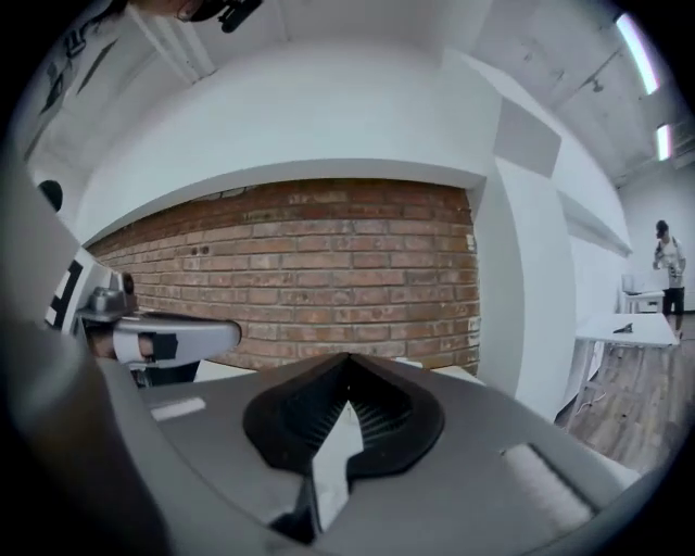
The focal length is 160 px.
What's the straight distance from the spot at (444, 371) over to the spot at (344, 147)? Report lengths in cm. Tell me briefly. My estimate is 76.5 centimeters.
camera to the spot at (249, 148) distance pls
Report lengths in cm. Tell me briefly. Its depth is about 41.0 centimeters.
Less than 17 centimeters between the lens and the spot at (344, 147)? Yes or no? no
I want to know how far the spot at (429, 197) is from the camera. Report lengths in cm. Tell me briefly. It's about 54.2 centimeters away.
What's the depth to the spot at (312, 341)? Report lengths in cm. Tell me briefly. I'd estimate 48.9 centimeters.
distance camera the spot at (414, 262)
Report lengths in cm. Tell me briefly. I'd say 52.0 centimeters.
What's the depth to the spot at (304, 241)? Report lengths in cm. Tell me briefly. The camera is 52.2 centimeters from the spot at (304, 241).
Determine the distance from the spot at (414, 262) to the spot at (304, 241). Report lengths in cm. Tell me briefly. It's about 36.7 centimeters.
